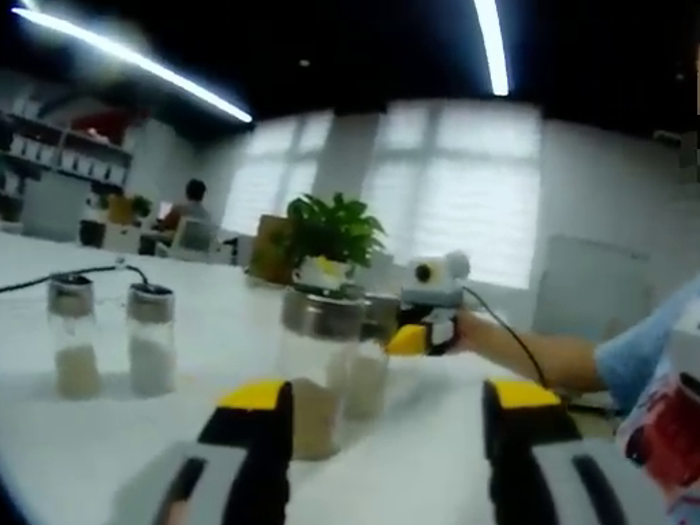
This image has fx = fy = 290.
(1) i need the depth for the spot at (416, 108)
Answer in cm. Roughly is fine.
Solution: 265 cm
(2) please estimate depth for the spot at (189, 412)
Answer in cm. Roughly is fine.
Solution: 19 cm
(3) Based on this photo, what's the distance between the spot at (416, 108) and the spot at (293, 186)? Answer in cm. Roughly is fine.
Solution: 170 cm
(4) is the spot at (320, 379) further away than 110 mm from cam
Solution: yes
